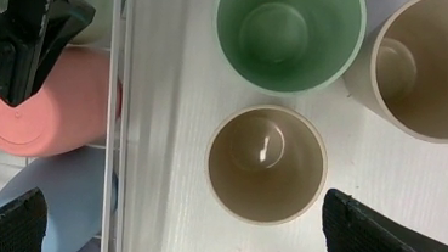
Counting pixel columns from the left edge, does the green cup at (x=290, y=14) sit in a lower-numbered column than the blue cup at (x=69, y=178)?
no
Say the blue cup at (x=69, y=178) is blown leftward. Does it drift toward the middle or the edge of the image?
the edge
